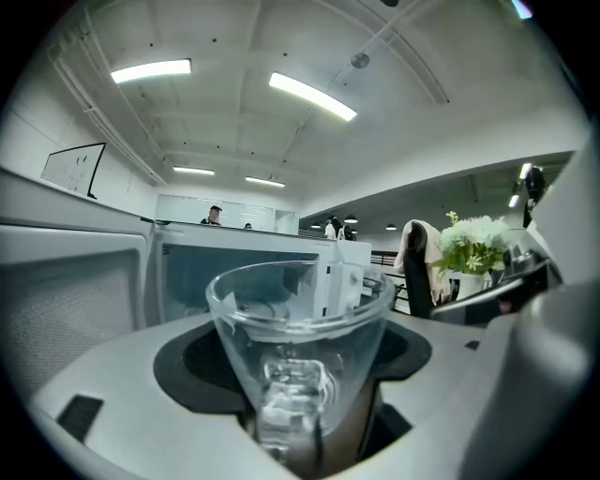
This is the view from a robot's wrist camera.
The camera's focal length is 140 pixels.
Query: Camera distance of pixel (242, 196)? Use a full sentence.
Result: Measured from the camera, pixel (242, 196) is 510cm away.
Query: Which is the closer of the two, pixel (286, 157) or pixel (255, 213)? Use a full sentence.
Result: Comparing pixel (286, 157) with pixel (255, 213), the nearer to the camera is pixel (286, 157).
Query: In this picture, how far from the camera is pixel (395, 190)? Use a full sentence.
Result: In this image, the depth of pixel (395, 190) is roughly 244cm.
